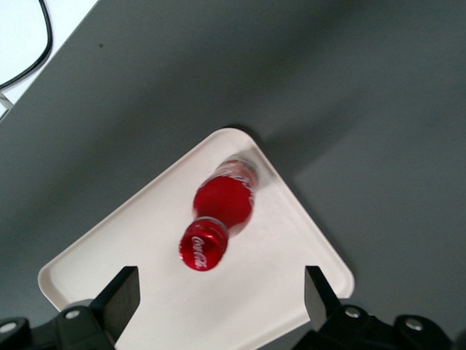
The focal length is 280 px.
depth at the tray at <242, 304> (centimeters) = 37.1
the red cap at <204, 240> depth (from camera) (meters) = 0.178
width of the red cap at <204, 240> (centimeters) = 2.8
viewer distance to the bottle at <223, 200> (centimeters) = 21.8
